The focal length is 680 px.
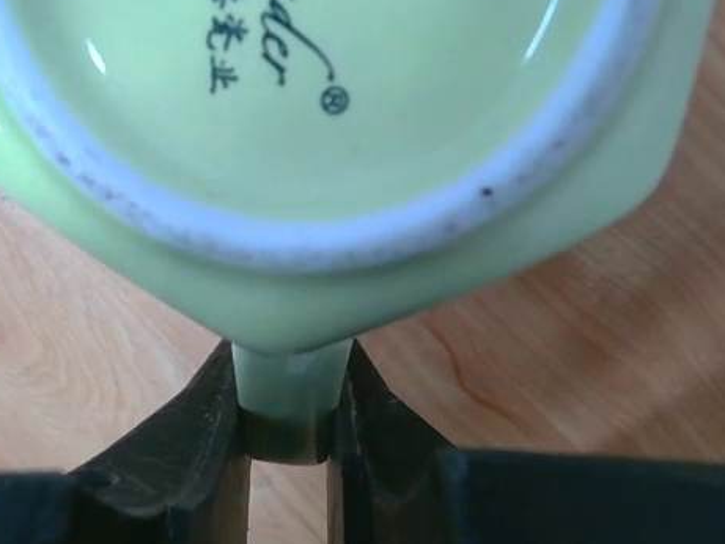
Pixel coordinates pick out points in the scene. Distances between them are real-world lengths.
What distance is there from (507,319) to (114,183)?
0.12 metres

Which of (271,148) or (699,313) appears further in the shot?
(699,313)

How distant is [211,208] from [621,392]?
0.13 m

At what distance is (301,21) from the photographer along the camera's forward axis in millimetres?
68

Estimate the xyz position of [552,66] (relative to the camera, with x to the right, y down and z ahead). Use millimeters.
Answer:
(19, -21, 70)

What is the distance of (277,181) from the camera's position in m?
0.07

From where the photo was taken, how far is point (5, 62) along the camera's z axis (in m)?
0.07

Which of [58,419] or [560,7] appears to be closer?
[560,7]

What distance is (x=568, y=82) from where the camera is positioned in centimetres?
6.9

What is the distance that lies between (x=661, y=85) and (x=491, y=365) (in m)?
0.10

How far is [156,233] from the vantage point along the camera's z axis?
6.9 centimetres

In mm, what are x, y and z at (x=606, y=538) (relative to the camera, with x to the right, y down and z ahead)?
(12, 13, 34)

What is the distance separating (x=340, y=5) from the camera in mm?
68

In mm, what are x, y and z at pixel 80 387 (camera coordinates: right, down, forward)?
(-76, 31, 175)

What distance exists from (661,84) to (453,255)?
2.8 cm

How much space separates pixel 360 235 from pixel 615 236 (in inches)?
4.23

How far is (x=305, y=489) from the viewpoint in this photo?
0.18 m

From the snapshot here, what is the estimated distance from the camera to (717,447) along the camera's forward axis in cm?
17.0

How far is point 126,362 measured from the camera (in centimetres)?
17.3

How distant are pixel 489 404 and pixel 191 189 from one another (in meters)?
0.12
